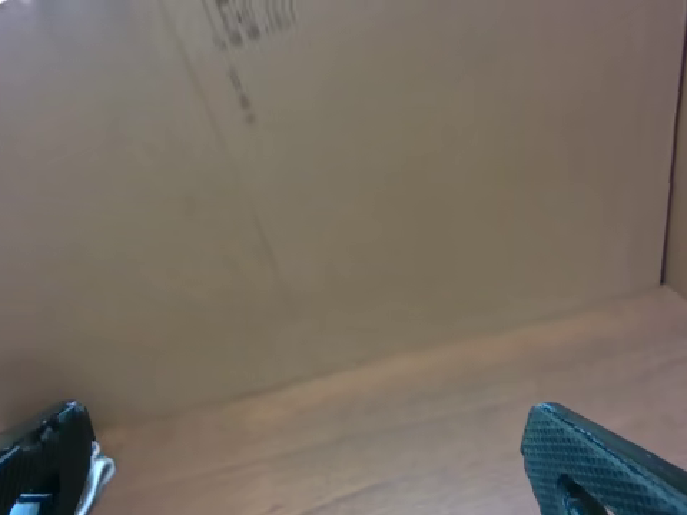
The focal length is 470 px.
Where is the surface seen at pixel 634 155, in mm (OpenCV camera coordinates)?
(454, -161, 759)

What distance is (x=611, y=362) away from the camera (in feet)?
2.62

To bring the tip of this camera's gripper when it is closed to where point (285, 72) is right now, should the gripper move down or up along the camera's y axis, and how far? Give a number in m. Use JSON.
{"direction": "up", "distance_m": 0.284}

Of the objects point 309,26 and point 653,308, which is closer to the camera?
point 309,26

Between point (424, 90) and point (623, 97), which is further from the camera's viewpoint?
point (623, 97)

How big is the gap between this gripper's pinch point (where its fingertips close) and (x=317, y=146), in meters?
0.62

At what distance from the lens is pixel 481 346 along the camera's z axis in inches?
35.51

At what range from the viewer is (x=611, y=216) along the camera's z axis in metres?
0.82

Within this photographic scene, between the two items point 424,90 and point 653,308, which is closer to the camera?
point 424,90

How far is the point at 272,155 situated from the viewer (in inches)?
26.65

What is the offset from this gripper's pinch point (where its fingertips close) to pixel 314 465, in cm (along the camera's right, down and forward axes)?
(-4.3, 31.5, 68.4)

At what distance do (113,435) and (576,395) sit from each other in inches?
35.17

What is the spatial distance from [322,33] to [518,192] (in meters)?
0.40

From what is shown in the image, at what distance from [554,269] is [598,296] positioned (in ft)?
0.41

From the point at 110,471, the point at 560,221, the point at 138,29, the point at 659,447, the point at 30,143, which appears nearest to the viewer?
the point at 138,29

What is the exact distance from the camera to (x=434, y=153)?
71.2cm

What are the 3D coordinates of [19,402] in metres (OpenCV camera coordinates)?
(-0.651, 0.292, 0.877)

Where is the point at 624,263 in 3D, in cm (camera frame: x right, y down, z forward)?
(50.5, 1.1, 87.6)

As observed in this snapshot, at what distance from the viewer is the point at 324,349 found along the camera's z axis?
901 millimetres

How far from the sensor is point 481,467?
70.5cm

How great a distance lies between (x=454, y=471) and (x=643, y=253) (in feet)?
1.70

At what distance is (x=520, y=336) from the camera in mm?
898

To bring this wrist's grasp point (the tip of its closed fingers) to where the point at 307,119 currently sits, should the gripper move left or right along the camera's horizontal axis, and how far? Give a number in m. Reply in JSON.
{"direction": "left", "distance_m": 0.045}

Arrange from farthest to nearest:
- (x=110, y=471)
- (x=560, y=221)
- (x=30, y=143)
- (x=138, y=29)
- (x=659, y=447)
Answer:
1. (x=110, y=471)
2. (x=560, y=221)
3. (x=659, y=447)
4. (x=30, y=143)
5. (x=138, y=29)

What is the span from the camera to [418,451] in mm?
752

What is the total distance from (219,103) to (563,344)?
709 mm

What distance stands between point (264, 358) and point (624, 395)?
60.4cm
